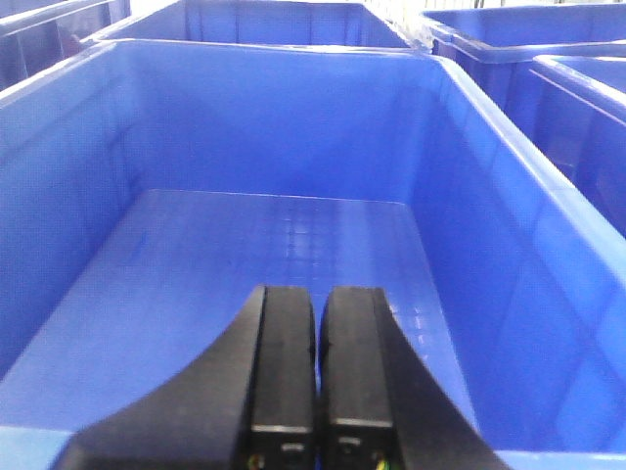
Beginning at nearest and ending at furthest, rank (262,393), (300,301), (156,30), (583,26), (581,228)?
(262,393) → (300,301) → (581,228) → (156,30) → (583,26)

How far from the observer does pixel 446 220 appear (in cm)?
38.7

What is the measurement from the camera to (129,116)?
18.68 inches

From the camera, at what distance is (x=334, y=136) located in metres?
0.492

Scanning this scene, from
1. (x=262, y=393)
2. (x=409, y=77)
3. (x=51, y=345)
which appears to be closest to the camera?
(x=262, y=393)

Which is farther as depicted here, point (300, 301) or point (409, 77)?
point (409, 77)

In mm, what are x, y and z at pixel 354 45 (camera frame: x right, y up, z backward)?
(100, 319, -931)

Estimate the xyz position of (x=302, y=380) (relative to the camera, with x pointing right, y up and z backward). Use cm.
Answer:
(0.0, -2.9, -8.3)

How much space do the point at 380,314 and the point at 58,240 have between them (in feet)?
1.096

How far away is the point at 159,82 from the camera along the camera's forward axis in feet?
1.559

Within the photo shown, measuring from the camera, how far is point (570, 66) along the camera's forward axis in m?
0.523

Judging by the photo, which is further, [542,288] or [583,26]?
[583,26]

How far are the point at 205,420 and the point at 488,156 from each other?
28.1cm

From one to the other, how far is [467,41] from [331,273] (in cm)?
36.3

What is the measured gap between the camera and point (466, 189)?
0.344 meters

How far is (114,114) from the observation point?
0.449 meters

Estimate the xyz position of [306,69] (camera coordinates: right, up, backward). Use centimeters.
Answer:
(0.4, 13.7, -46.7)

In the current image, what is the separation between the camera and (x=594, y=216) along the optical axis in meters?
0.211

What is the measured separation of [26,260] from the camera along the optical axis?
0.332 m

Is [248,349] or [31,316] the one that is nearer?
[248,349]

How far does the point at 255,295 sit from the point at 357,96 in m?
0.391

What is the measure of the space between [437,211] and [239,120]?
216mm

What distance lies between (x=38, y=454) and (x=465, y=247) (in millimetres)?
292
